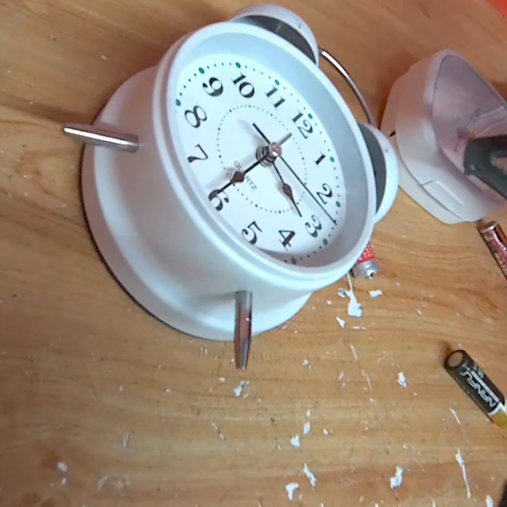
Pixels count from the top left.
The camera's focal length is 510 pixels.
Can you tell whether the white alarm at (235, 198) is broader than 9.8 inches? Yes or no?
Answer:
No
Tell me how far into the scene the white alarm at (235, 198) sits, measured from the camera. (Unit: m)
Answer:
0.182 metres
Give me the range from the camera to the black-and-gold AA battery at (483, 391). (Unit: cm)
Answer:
28.2 centimetres
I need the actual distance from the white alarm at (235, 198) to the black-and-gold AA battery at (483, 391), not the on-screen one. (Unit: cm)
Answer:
19.4 centimetres
